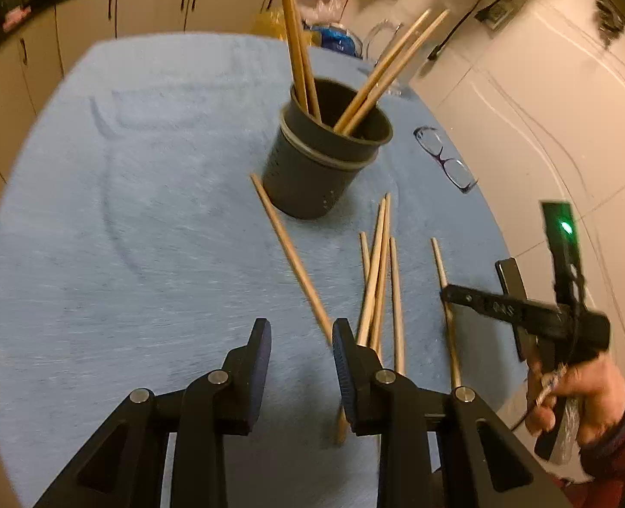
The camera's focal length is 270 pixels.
Prompt: what is distance of pixel (x=353, y=249) to the camera
Response: around 24.7 centimetres

Prompt: the depth at pixel (x=471, y=303)?
Response: around 21.3 centimetres

Prompt: I want to know how far pixel (x=211, y=386) is from the camera.
Response: around 6.7 centimetres

Prompt: For pixel (x=132, y=184) and pixel (x=506, y=369), whose distance to the camera is larger?
Response: pixel (x=506, y=369)

Prompt: Which one's nearer, pixel (x=257, y=150) or pixel (x=167, y=237)?
Response: pixel (x=167, y=237)

